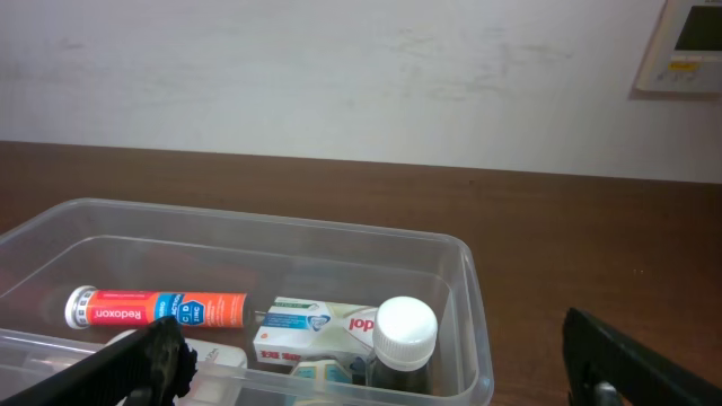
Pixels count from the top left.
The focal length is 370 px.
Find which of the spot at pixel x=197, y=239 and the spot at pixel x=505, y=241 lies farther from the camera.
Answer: The spot at pixel x=505, y=241
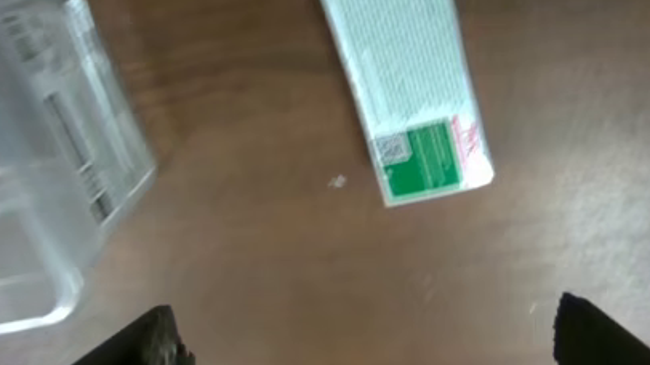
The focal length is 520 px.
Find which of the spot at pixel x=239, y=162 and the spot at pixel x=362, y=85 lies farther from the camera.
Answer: The spot at pixel x=239, y=162
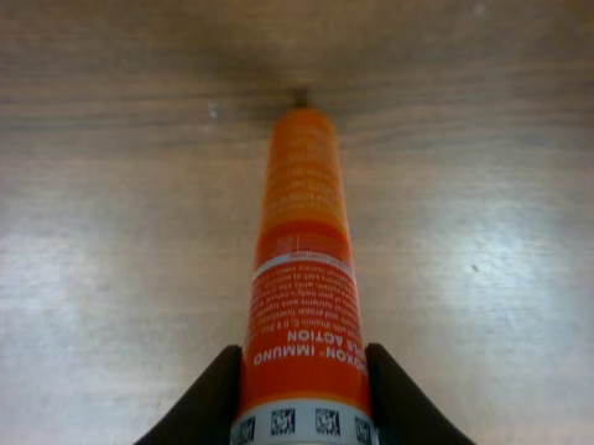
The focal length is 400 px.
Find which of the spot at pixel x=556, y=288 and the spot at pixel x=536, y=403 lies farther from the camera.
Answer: The spot at pixel x=536, y=403
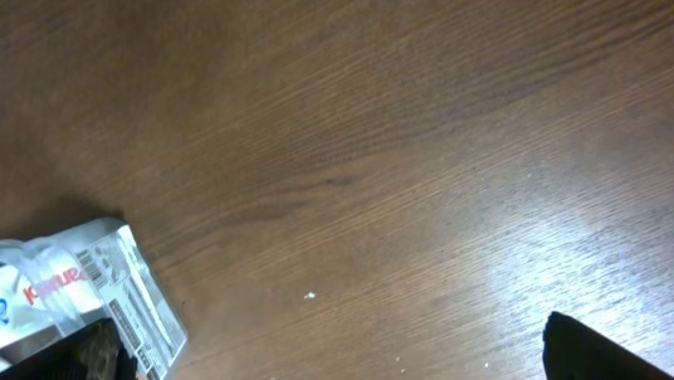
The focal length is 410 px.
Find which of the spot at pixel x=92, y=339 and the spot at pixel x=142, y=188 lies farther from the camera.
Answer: The spot at pixel x=142, y=188
